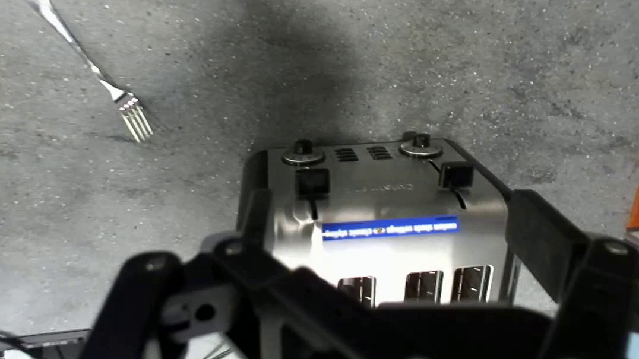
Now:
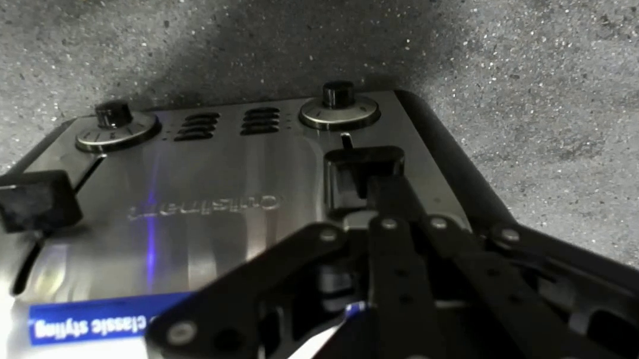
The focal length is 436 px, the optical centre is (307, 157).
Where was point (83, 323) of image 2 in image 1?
[345, 231]
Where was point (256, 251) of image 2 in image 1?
[412, 204]
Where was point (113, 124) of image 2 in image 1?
[304, 152]
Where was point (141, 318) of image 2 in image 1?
[369, 229]
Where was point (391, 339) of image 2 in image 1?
on the gripper
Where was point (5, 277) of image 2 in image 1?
[306, 213]
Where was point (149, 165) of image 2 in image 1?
[336, 172]
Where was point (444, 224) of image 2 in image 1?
on the gripper
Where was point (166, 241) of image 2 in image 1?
[370, 200]
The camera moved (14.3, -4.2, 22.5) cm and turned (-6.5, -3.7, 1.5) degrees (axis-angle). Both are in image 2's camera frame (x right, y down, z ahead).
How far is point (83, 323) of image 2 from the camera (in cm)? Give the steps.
Same point in image 1: (345, 231)
Lens distortion: small
Without the rotation = (345, 231) rotated by (6.5, 3.7, -1.5) degrees = (374, 180)
Shift in x = 374 - 83 = 291 px
Pixels from centre = 374 - 307 = 67 px
Depth = (focal length * move right - pixels from centre * move ahead) / shift = (436 * 14.3 - 67 * 22.5) / 291 = (6234.8 - 1507.5) / 291 = 4727.3 / 291 = 16.2 cm
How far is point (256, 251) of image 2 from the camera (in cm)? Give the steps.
Same point in image 1: (412, 204)
Lens distortion: small
Without the rotation = (412, 204) rotated by (6.5, 3.7, -1.5) degrees = (442, 152)
Shift in x = 442 - 256 = 186 px
Pixels from centre = 442 - 307 = 135 px
Depth = (focal length * move right - pixels from centre * move ahead) / shift = (436 * 14.3 - 135 * 22.5) / 186 = (6234.8 - 3037.5) / 186 = 3197.3 / 186 = 17.2 cm
